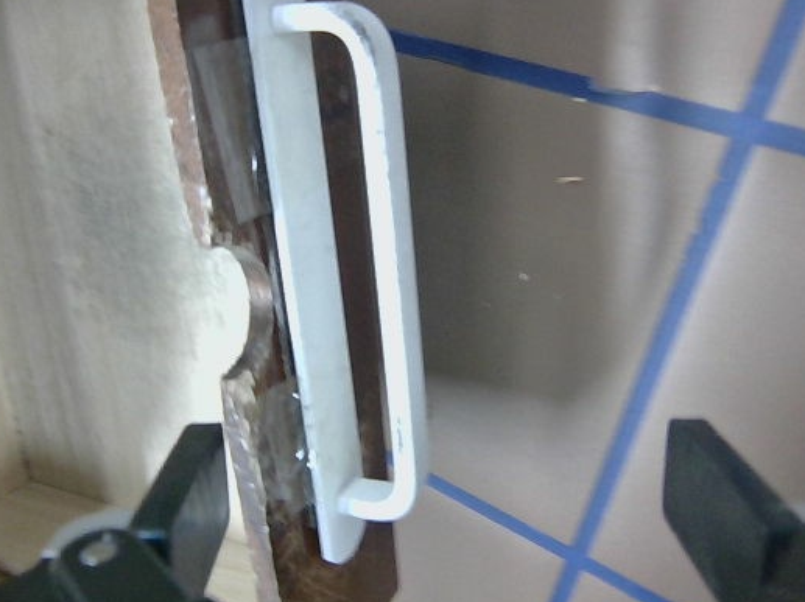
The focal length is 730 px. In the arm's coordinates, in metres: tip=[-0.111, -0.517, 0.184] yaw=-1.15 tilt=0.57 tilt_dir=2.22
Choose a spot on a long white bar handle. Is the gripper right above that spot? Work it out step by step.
Long white bar handle: at (279, 16)
Spot straight below the gripper: (658, 226)
Gap right in the picture ≈ -0.070 m
Gap up in the picture ≈ 0.087 m
Picture right, in the arm's axes = (cos(yaw), sin(yaw)) = (cos(-1.15), sin(-1.15)) = (0.408, -0.913)
Picture up, in the arm's axes = (-sin(yaw), cos(yaw)) = (0.913, 0.408)
Move = gap right * picture right + gap up * picture up = -0.070 * (0.408, -0.913) + 0.087 * (0.913, 0.408) = (0.051, 0.099) m
New position = tip + move = (-0.111, -0.517) + (0.051, 0.099) = (-0.060, -0.418) m
Distance to move = sqrt(0.051^2 + 0.099^2) = 0.111 m
Lined up (within 0.02 m)? 0.111 >= 0.02, so no
